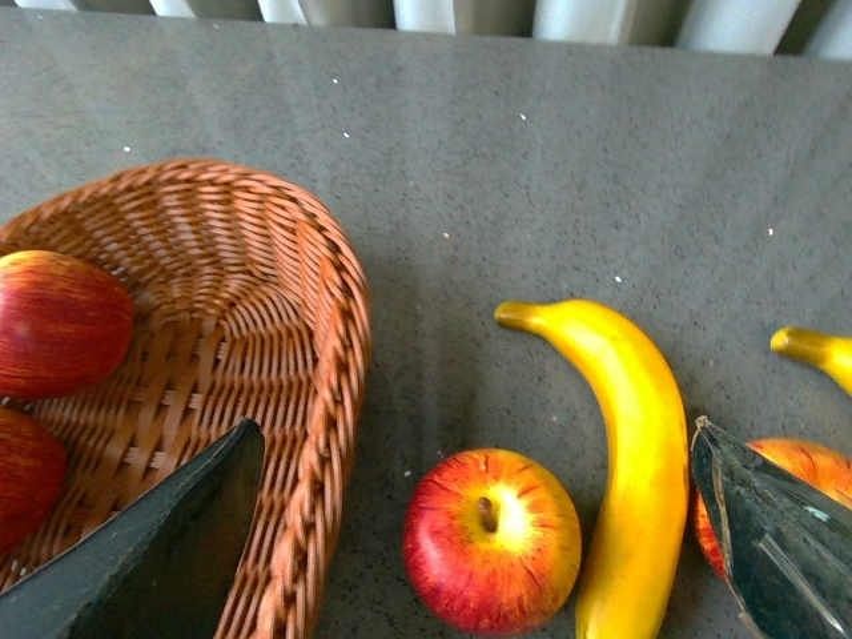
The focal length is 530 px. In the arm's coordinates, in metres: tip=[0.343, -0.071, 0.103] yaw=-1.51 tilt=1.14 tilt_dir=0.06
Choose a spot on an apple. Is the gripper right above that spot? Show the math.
Apple: pixel (493, 542)
Going straight down, the gripper lands at: (440, 567)
Offset right in the picture ≈ 0.021 m
Offset up in the picture ≈ 0.009 m
Picture right, in the arm's axes = (cos(yaw), sin(yaw)) = (cos(-1.51), sin(-1.51)) = (0.061, -0.998)
Picture up, in the arm's axes = (-sin(yaw), cos(yaw)) = (0.998, 0.061)
Move = offset right · picture right + offset up · picture up = 0.021 · (0.061, -0.998) + 0.009 · (0.998, 0.061) = (0.010, -0.020) m
Goal = tip + move = (0.343, -0.071) + (0.010, -0.020) = (0.353, -0.091) m
Distance to move = √(0.010² + (-0.020)²) = 0.022 m
Lined up (within 0.02 m)? 0.022 ≥ 0.02, so no
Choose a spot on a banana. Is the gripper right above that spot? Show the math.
Banana: pixel (634, 551)
Going straight down, the gripper lands at: (440, 567)
Offset right in the picture ≈ 0.083 m
Offset up in the picture ≈ 0.011 m
Picture right, in the arm's axes = (cos(yaw), sin(yaw)) = (cos(-1.51), sin(-1.51)) = (0.061, -0.998)
Picture up, in the arm's axes = (-sin(yaw), cos(yaw)) = (0.998, 0.061)
Move = offset right · picture right + offset up · picture up = 0.083 · (0.061, -0.998) + 0.011 · (0.998, 0.061) = (0.016, -0.082) m
Goal = tip + move = (0.343, -0.071) + (0.016, -0.082) = (0.359, -0.153) m
Distance to move = √(0.016² + (-0.082)²) = 0.084 m
Lined up (within 0.02 m)? 0.084 ≥ 0.02, so no
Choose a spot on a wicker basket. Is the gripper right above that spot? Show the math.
Wicker basket: pixel (241, 273)
Going straight down, the gripper lands at: (440, 567)
Offset right in the picture ≈ -0.122 m
Offset up in the picture ≈ 0.181 m
Picture right, in the arm's axes = (cos(yaw), sin(yaw)) = (cos(-1.51), sin(-1.51)) = (0.061, -0.998)
Picture up, in the arm's axes = (-sin(yaw), cos(yaw)) = (0.998, 0.061)
Move = offset right · picture right + offset up · picture up = -0.122 · (0.061, -0.998) + 0.181 · (0.998, 0.061) = (0.173, 0.133) m
Goal = tip + move = (0.343, -0.071) + (0.173, 0.133) = (0.516, 0.062) m
Distance to move = √(0.173² + 0.133²) = 0.218 m
Lined up (within 0.02 m)? 0.218 ≥ 0.02, so no
